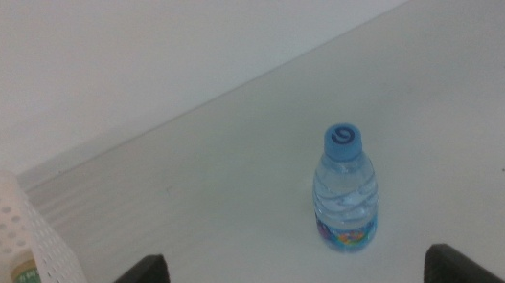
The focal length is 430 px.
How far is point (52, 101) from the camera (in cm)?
54.6
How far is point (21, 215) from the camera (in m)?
0.39
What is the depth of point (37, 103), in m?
0.54
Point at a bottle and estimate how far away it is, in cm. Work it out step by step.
Location: (346, 199)
Endpoints: (313, 190), (376, 185)
Size in pixels = √((376 − 313)² + (190 − 185)²) = 63 px
Physical size ≈ 6.0 cm
Distance from the camera = focal length × physical size / size in pixels = 430 × 6.0 / 63 = 41.0 cm
